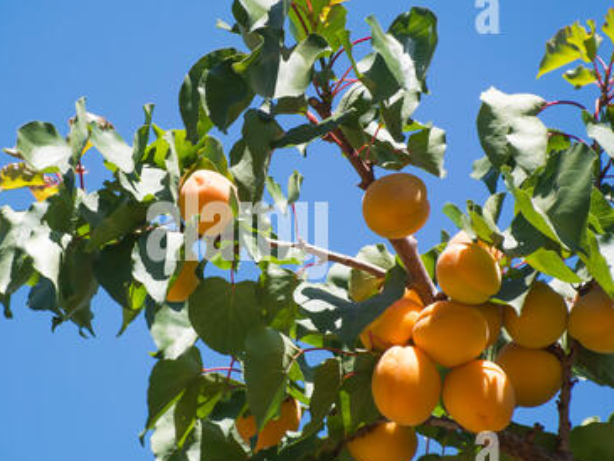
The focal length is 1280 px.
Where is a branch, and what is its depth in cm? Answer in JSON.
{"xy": [397, 244], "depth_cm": 80.3}
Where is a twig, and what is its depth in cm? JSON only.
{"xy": [328, 256], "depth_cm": 83.7}
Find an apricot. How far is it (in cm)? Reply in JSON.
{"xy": [406, 386], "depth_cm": 75.2}
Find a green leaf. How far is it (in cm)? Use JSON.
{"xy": [19, 251], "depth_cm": 79.4}
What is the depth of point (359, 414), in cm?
81.3
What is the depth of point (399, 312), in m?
0.80
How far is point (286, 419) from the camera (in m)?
0.85
